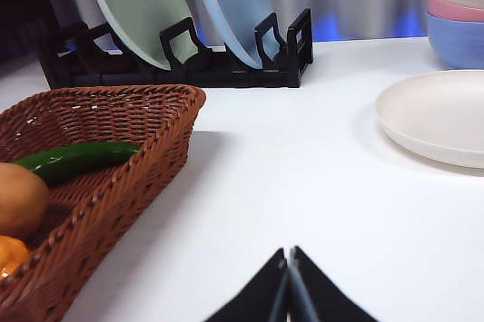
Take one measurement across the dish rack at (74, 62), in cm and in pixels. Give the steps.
True size ≈ 42.5 cm
Edges: (40, 62), (311, 47)
Size in the image = √((311 - 40)² + (62 - 47)²) = 271 px
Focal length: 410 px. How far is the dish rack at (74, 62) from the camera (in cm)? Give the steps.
Depth = focal length · true size / size in the image = 410 · 42.5 / 271 = 64.3 cm
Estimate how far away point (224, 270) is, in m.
0.287
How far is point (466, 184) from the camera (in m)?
0.344
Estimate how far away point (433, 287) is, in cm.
25.6
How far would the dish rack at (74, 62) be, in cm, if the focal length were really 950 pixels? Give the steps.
Depth = focal length · true size / size in the image = 950 · 42.5 / 271 = 149.0 cm
